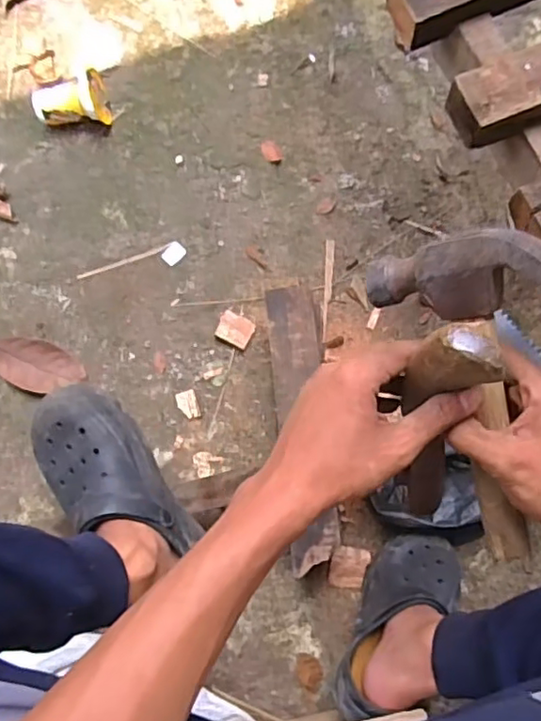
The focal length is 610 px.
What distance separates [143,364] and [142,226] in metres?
0.205

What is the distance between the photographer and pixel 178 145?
3.099 ft

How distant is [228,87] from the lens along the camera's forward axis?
964mm

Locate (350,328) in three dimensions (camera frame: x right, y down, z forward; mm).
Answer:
(114, -41, 868)

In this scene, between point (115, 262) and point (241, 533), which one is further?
point (115, 262)

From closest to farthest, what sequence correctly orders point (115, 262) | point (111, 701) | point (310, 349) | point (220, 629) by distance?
point (111, 701) → point (220, 629) → point (310, 349) → point (115, 262)

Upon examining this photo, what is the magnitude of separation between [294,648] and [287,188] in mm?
646

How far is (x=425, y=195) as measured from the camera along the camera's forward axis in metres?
0.914

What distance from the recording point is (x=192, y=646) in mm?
302

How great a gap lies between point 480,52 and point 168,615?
61.5cm

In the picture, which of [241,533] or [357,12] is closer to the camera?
[241,533]

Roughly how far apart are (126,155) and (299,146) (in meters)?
0.254

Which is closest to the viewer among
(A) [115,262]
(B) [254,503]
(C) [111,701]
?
(C) [111,701]

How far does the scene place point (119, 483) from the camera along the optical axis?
0.622 m

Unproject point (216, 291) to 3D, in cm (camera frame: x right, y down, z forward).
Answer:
(-7.6, -9.3, 88.8)

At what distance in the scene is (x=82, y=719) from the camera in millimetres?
275

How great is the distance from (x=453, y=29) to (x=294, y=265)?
13.68 inches

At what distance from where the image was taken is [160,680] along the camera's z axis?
28.9cm

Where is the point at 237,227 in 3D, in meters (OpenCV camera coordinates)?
(-0.047, -0.187, 0.910)

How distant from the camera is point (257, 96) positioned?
0.958 metres

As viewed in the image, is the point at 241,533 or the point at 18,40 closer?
the point at 241,533

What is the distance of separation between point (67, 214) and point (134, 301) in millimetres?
165

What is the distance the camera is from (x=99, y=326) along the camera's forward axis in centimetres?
87.9
